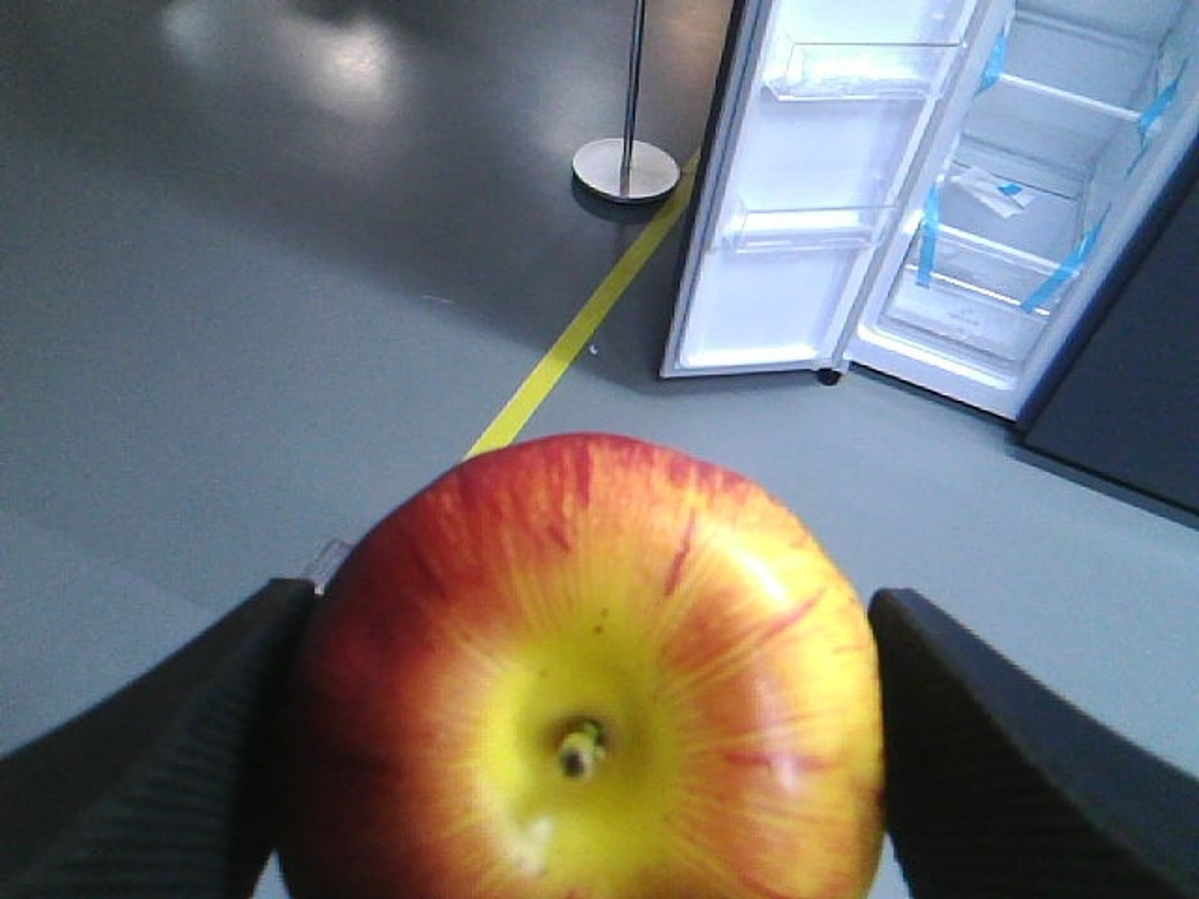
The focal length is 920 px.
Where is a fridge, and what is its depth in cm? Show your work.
Pixel: (930, 176)
Opposite edges: (701, 159), (1147, 215)
Size in the image = √((1147 − 701)² + (215 − 159)²) = 450 px
Real size ≈ 73.2 cm
Distance from the camera = focal length × real size / size in the image = 920 × 73.2 / 450 = 149.7 cm
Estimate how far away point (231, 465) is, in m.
1.61
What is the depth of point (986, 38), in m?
1.45
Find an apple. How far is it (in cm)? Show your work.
Pixel: (585, 675)
Opposite edges: (295, 666), (875, 666)
Size in the image = 875 − 295 = 580 px
Real size ≈ 6.4 cm
Distance from the camera = focal length × real size / size in the image = 920 × 6.4 / 580 = 10.2 cm
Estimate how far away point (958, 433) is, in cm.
183.3
